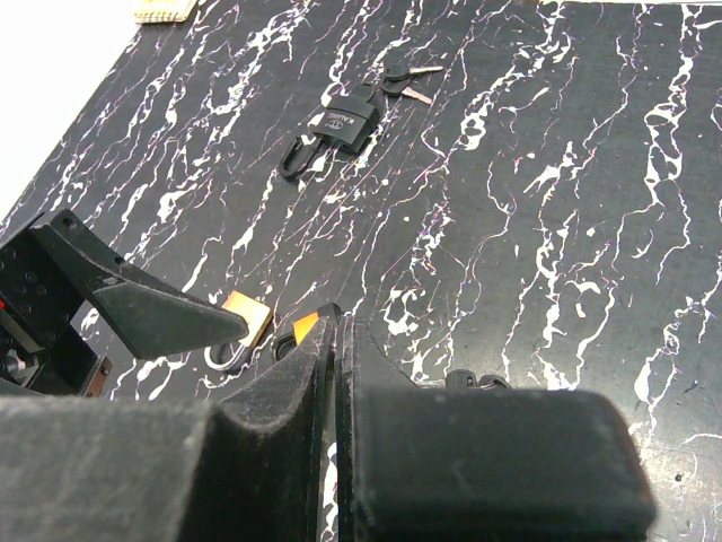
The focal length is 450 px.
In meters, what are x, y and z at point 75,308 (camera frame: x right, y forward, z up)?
(-0.157, 0.240, -0.018)

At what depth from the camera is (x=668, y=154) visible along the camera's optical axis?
0.364 meters

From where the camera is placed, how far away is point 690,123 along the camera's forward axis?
0.369 metres

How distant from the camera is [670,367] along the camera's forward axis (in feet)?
1.003

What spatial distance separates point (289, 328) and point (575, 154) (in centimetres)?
29.8

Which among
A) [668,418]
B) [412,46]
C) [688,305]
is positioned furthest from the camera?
[412,46]

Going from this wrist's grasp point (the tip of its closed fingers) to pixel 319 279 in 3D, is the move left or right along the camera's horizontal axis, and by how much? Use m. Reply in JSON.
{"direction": "left", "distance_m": 0.031}

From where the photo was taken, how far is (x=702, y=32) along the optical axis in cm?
39.9

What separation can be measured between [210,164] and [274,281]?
18.8 centimetres

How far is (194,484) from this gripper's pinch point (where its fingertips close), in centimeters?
11.6

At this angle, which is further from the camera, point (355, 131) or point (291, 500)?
point (355, 131)

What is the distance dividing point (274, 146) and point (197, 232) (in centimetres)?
12.8

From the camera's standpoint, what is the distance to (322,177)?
46.1cm

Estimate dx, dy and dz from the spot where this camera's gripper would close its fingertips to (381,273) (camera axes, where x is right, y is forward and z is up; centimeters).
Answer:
(2.6, 24.9, 1.8)

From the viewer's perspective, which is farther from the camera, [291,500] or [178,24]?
[178,24]

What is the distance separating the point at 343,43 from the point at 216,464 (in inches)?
22.70

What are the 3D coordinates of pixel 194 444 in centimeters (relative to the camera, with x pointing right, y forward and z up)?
(-1.3, 3.3, -1.3)

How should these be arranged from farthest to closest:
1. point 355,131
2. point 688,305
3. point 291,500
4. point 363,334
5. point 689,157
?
point 355,131
point 689,157
point 688,305
point 363,334
point 291,500

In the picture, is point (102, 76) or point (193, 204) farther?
point (102, 76)

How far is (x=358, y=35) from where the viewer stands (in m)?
0.530

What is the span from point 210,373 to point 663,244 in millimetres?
397

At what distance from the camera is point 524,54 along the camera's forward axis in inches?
17.62

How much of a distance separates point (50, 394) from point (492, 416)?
0.795 ft

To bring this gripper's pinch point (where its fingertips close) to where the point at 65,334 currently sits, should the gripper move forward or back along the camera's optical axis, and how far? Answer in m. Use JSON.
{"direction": "forward", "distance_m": 0.092}

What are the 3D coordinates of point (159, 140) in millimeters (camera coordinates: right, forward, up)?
(-258, 562, 171)

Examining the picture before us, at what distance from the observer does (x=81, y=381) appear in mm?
244

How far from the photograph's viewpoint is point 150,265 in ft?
1.589
